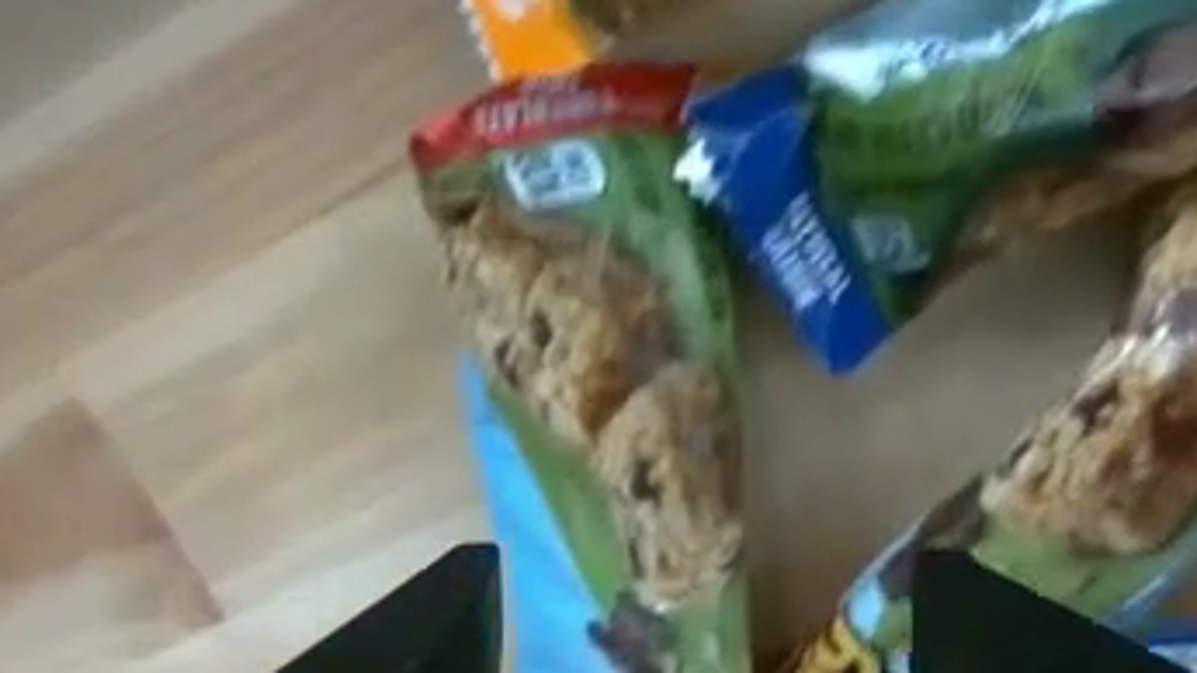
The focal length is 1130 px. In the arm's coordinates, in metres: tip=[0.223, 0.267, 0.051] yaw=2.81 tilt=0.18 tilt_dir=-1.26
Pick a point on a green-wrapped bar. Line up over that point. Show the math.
Green-wrapped bar: pixel (595, 355)
Spot straight below the gripper: (710, 530)
Gap right in the picture ~ -0.013 m
Gap up in the picture ~ 0.021 m
Picture right, in the arm's axes = (cos(yaw), sin(yaw)) = (cos(2.81), sin(2.81)) = (-0.946, 0.326)
Picture up, in the arm's axes = (-sin(yaw), cos(yaw)) = (-0.326, -0.946)
Move = gap right * picture right + gap up * picture up = -0.013 * (-0.946, 0.326) + 0.021 * (-0.326, -0.946) = (0.005, -0.024) m
Goal = tip + move = (0.223, 0.267) + (0.005, -0.024) = (0.228, 0.243) m
Distance to move = sqrt(0.005**2 + (-0.024)**2) = 0.025 m
Lined up before moving (within 0.02 m)? 0.025 >= 0.02, so no
